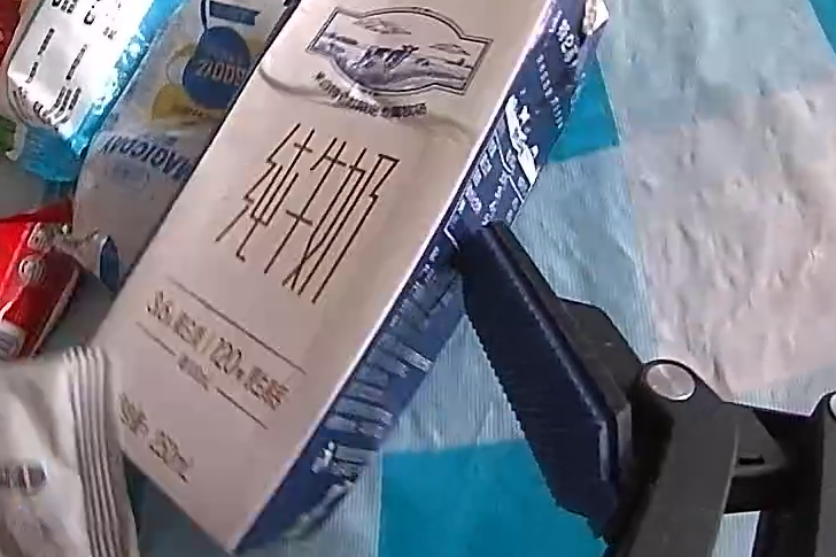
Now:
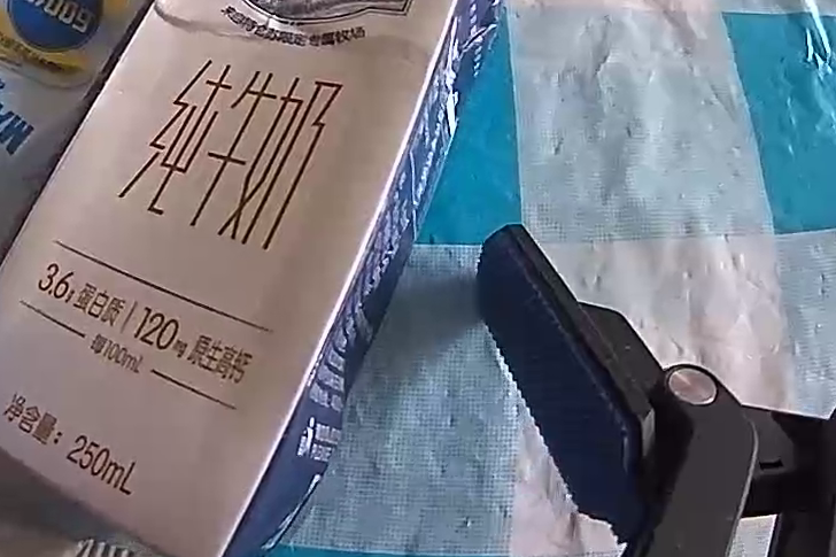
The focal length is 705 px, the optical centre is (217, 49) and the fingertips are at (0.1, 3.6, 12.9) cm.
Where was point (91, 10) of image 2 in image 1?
[243, 68]
